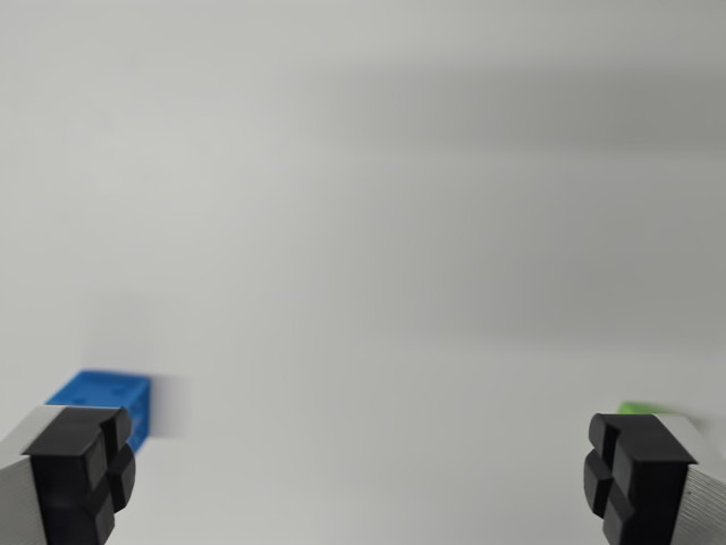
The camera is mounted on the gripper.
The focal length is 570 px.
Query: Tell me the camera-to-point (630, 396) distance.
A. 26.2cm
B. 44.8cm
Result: B. 44.8cm
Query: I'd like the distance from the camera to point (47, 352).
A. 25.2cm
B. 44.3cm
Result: B. 44.3cm
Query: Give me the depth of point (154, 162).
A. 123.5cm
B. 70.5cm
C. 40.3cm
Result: C. 40.3cm
